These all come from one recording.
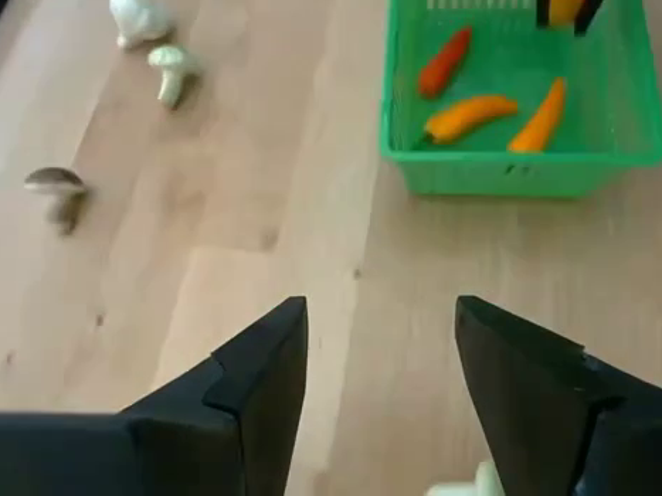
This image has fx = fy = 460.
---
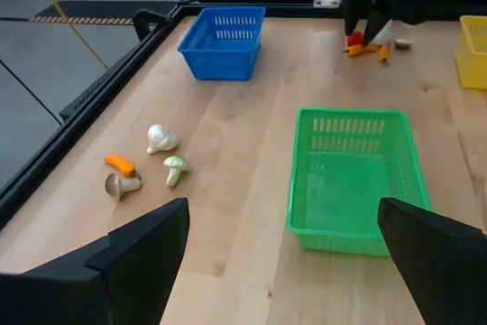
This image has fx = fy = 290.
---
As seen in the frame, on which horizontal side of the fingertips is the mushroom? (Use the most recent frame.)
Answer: left
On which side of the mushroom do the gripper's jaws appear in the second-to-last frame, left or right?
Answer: right
